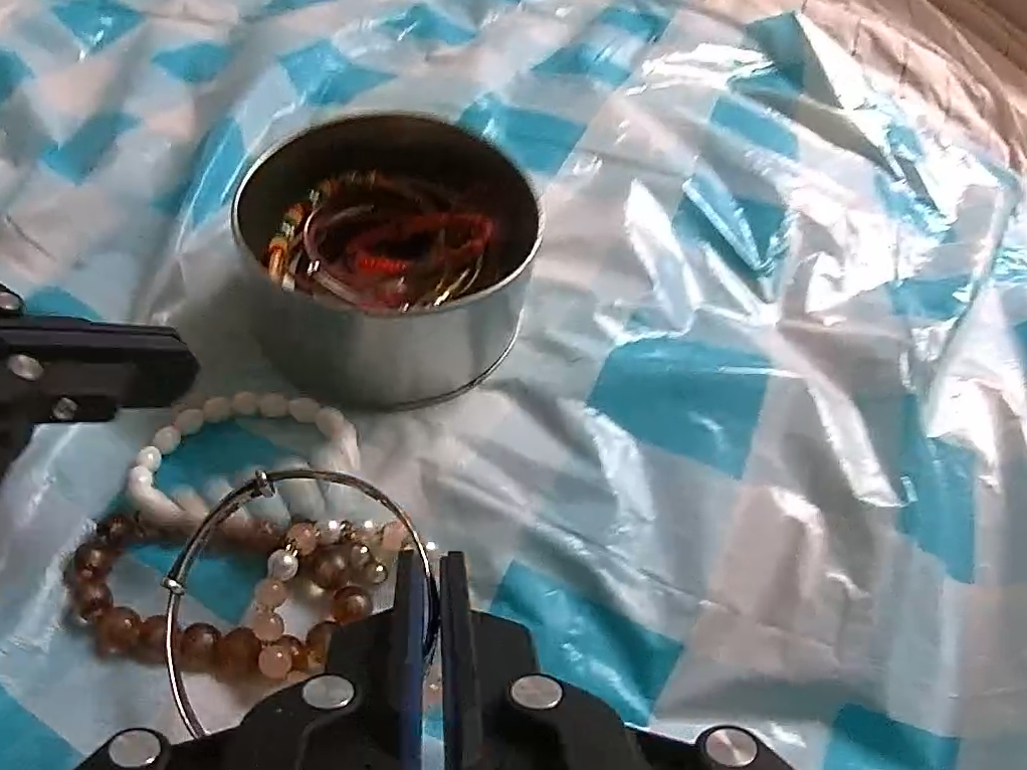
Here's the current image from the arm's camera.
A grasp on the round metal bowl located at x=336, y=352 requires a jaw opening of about 9.0 centimetres.
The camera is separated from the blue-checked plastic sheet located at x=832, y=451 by 17.4 centimetres.
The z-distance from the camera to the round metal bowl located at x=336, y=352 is 17.7 centimetres.
